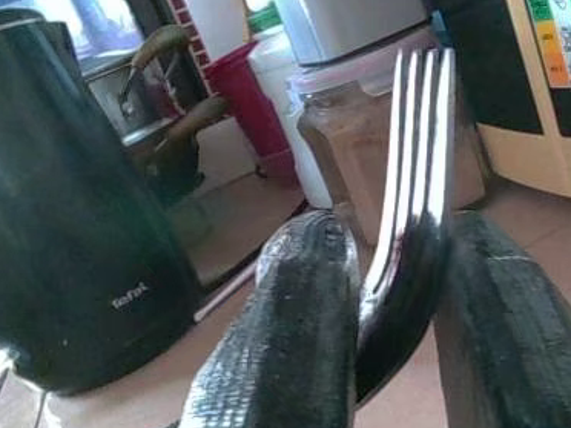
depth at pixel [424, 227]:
8.8 cm
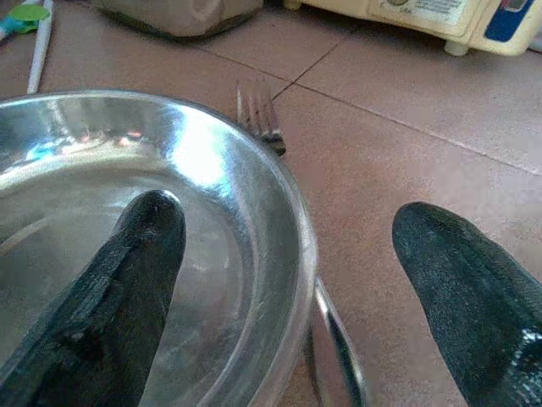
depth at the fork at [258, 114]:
22.0 cm
